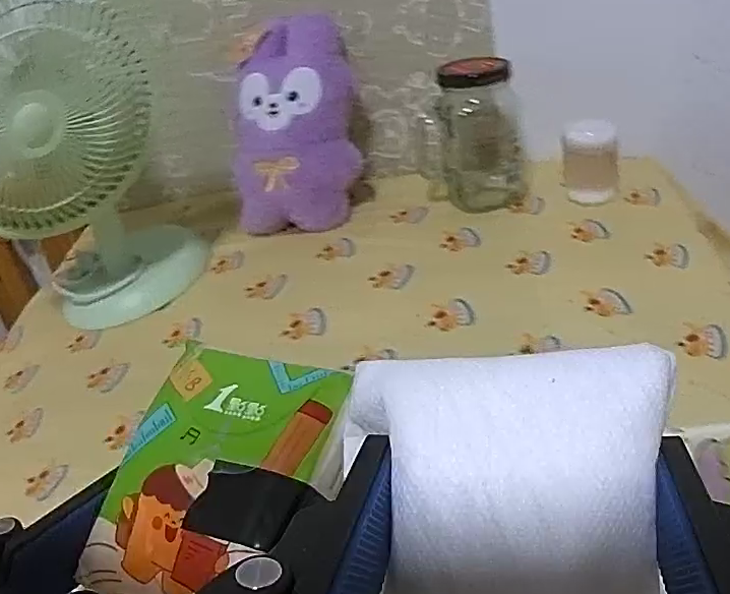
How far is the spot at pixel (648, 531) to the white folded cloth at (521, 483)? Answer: I'd say 0.9 inches.
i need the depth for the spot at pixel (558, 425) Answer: Its depth is about 4.0 inches.
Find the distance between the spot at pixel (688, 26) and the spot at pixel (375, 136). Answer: It comes to 14.6 inches.
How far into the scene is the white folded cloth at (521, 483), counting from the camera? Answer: I'd estimate 4.0 inches.
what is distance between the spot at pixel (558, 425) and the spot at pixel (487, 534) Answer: approx 0.9 inches
